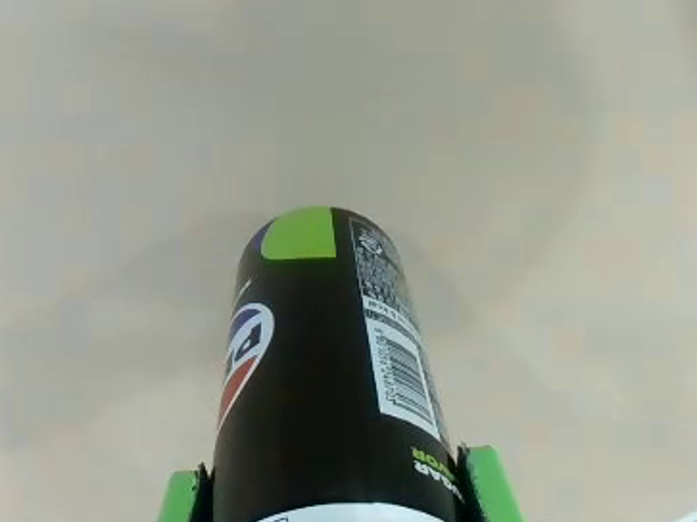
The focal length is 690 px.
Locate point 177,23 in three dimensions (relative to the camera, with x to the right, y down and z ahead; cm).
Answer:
(-5.7, -8.0, 22.0)

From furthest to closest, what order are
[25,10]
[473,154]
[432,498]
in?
1. [473,154]
2. [25,10]
3. [432,498]

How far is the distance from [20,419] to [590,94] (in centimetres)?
28.8

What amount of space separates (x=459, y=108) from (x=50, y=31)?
0.478 feet

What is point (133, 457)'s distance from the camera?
316 mm

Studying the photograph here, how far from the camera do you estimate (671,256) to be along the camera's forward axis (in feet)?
0.897

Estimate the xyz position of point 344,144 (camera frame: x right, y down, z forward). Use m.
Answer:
(-0.001, -0.041, 0.245)

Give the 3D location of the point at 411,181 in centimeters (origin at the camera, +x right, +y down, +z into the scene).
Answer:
(2.3, -2.9, 25.3)

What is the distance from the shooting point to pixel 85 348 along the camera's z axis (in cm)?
28.3

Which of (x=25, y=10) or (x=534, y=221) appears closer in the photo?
(x=25, y=10)

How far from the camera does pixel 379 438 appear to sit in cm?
13.1

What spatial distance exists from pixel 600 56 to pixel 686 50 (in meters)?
0.036

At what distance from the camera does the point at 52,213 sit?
0.825 ft

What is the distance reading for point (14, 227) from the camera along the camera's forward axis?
253mm

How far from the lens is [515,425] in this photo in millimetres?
316

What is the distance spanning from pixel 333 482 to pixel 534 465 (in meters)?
0.241

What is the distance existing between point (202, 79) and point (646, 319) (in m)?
0.211

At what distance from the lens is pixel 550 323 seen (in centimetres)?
28.8

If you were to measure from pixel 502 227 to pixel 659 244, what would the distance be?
7.1cm

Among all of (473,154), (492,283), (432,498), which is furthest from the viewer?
(492,283)

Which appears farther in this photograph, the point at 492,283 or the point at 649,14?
the point at 492,283

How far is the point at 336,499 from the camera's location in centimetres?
11.6
